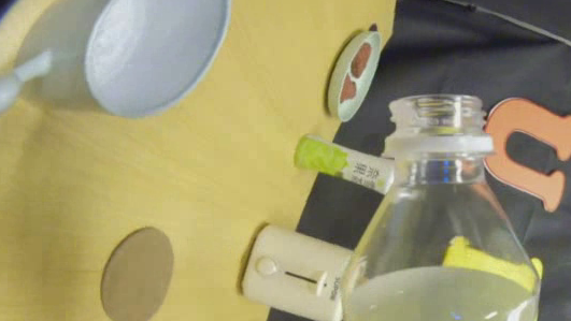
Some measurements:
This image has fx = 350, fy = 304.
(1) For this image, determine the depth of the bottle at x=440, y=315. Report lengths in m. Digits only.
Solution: 0.070
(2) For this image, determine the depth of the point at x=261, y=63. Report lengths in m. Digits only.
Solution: 0.455
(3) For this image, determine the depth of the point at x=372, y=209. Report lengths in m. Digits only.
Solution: 0.730
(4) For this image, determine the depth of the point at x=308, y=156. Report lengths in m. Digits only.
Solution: 0.591
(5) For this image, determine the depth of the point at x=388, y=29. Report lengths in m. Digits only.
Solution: 0.836
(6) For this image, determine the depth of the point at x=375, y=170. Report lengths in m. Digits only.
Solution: 0.524
